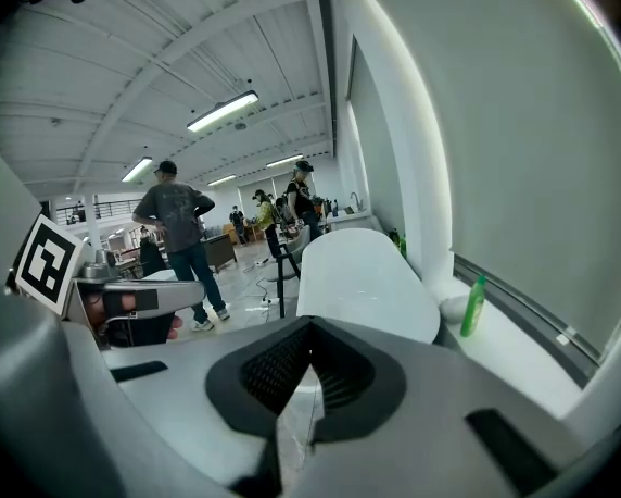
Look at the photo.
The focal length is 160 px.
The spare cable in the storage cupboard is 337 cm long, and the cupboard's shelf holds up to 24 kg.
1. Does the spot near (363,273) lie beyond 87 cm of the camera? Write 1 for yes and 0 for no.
1
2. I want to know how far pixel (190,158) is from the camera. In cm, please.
306.5 cm
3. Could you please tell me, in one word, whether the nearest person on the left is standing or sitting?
Standing
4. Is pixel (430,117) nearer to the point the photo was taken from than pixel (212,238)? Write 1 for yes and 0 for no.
1
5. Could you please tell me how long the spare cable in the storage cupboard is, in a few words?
337 cm
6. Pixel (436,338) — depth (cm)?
54.9 cm
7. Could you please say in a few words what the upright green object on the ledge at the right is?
A green bottle
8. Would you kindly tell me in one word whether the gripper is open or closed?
Closed
